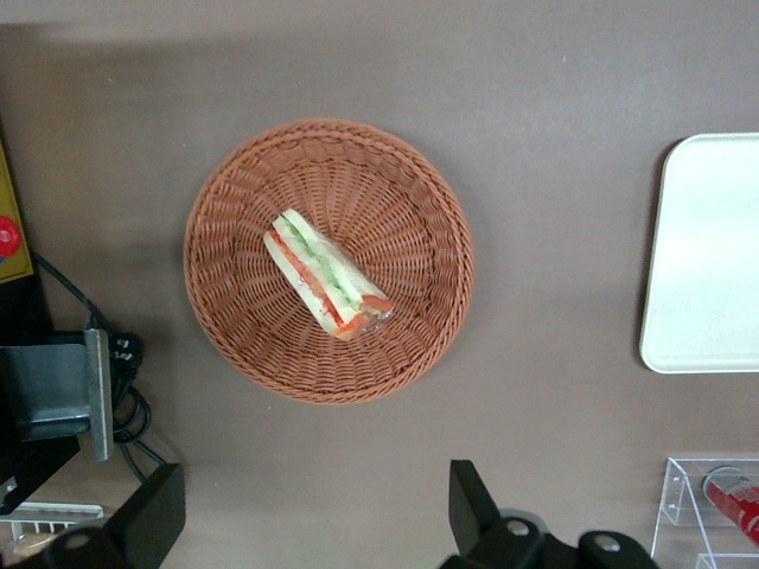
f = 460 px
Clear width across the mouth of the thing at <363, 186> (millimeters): 277 millimeters
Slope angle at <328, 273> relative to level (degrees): 43°
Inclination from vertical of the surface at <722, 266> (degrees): 89°
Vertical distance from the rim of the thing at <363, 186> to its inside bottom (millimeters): 43 millimeters
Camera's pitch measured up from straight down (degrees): 13°
